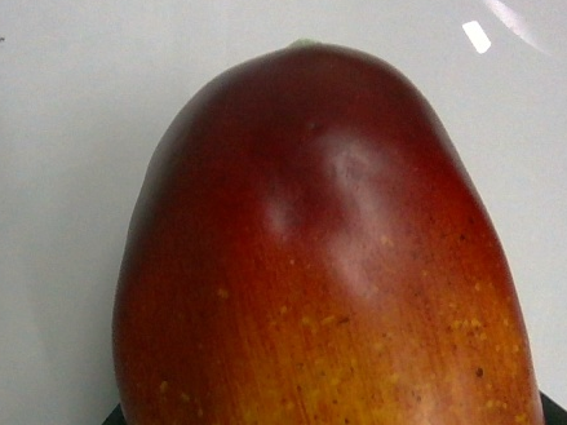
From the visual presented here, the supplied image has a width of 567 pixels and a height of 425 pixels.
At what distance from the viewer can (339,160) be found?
0.068m

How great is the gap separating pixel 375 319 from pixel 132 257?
1.40 inches

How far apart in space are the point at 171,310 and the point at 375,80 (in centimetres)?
4.5

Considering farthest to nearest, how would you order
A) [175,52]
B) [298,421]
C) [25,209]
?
[175,52]
[25,209]
[298,421]

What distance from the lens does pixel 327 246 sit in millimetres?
64

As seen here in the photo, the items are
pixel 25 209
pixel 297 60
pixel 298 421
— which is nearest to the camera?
pixel 298 421

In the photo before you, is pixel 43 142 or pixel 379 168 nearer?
pixel 379 168

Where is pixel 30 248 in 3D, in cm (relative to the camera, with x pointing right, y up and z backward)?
(-5.3, -0.8, -10.8)

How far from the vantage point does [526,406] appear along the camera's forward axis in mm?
63

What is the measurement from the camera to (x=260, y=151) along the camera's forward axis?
69mm

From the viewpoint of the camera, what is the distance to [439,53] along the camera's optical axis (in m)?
0.161

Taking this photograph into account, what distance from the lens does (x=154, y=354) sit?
0.065 m

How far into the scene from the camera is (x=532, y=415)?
0.064m

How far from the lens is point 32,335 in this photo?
10.1 centimetres

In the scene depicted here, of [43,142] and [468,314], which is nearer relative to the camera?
[468,314]

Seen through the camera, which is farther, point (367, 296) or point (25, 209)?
point (25, 209)

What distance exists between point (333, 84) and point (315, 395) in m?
0.043

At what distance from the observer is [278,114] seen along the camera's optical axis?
7.2 cm

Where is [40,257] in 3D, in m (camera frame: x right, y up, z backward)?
(-0.051, -0.009, -0.107)

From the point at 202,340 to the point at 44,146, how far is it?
77 millimetres

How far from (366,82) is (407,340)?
0.038 m

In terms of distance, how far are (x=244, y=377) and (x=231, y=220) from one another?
2.0cm

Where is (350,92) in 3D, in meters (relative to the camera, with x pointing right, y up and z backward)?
(0.010, 0.017, -0.075)
